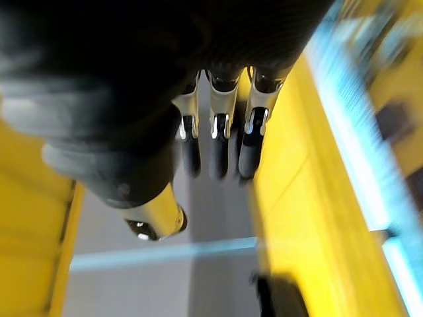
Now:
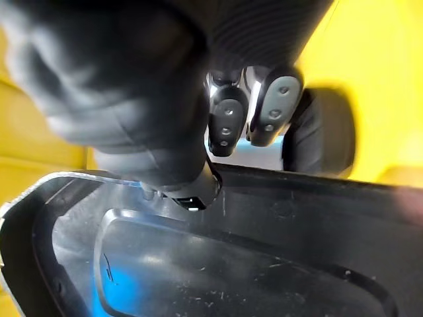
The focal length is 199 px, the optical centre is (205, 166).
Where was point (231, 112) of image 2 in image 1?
moved
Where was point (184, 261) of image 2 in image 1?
out of view
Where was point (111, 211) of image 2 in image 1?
out of view
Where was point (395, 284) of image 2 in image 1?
out of view
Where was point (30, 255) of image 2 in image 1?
out of view
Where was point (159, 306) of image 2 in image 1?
out of view
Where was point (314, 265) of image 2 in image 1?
out of view
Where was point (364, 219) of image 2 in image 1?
out of view
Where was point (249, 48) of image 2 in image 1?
on the gripper
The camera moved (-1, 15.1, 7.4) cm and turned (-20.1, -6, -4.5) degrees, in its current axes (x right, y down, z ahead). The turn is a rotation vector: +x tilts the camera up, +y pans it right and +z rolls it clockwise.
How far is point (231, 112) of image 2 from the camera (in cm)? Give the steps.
Same point in image 1: it moved, so can't triangulate
Depth by eye ≈ 10.1 cm
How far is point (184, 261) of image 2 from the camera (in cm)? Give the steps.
Same point in image 1: out of view, so can't triangulate
Depth by eye ≈ 15.6 cm
